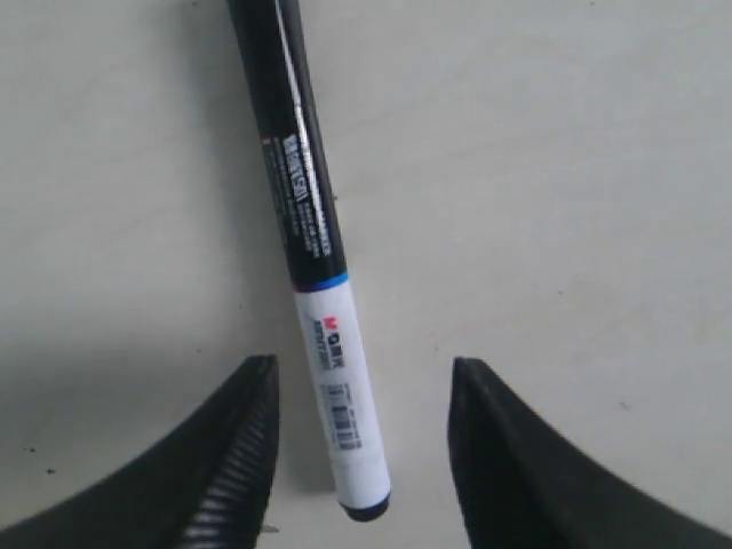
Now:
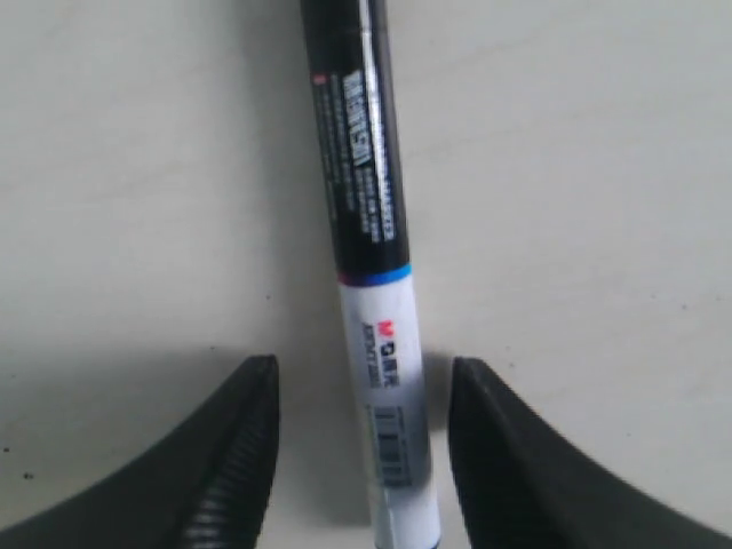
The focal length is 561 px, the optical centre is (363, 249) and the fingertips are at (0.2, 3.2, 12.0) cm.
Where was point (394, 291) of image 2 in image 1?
[335, 293]
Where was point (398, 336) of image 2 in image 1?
[341, 328]
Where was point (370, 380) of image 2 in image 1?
[321, 364]
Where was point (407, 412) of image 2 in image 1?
[353, 387]
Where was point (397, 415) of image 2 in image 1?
[345, 390]
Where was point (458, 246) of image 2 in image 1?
[384, 256]
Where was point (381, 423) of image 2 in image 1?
[333, 398]
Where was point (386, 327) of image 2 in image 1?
[330, 322]
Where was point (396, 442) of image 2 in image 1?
[346, 412]
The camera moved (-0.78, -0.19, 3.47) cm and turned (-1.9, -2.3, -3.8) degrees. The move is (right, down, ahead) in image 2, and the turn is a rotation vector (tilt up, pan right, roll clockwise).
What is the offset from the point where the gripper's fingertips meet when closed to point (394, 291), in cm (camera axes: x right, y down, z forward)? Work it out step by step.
In image 1: (335, 293)
Lens distortion: small
With the camera's turn undone = (335, 293) rotated by (1.9, 2.3, 3.8) degrees = (355, 273)
Parallax in x = 355 - 394 = -39 px
Pixels from centre = 355 - 363 = -8 px
Depth = (focal length × move right - pixels from centre × move ahead) / parallax = (561 × (-0.78) - (-8) × 3.47) / (-39) = (-437.58 - (-27.76)) / (-39) = -409.82 / (-39) = 10.5 cm
Right of the camera = (x - centre x) × depth / focal length = (394 - 363) × 10.5 / 561 = 0.6 cm
Down from the camera = (y - centre y) × depth / focal length = (291 - 249) × 10.5 / 561 = 0.8 cm
From the fingertips = (right, down, depth) - fingertips = (0.6, 0.8, 10.5) - (0.2, 3.2, 12.0) = (0.4, -2.4, -1.5) cm
Is that point where the fingertips would close? no
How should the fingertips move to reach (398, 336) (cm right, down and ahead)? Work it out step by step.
In image 1: (341, 328)
Lens distortion: small
With the camera's turn undone = (341, 328) rotated by (1.9, 2.3, 3.8) degrees = (359, 308)
Parallax in x = 359 - 398 = -39 px
Pixels from centre = 359 - 363 = -4 px
Depth = (focal length × move right - pixels from centre × move ahead) / parallax = (561 × (-0.78) - (-4) × 3.47) / (-39) = (-437.58 - (-13.88)) / (-39) = -423.7 / (-39) = 10.9 cm
Right of the camera = (x - centre x) × depth / focal length = (398 - 363) × 10.9 / 561 = 0.7 cm
Down from the camera = (y - centre y) × depth / focal length = (336 - 249) × 10.9 / 561 = 1.7 cm
From the fingertips = (right, down, depth) - fingertips = (0.7, 1.7, 10.9) - (0.2, 3.2, 12.0) = (0.5, -1.5, -1.1) cm
Is that point where the fingertips would close? maybe
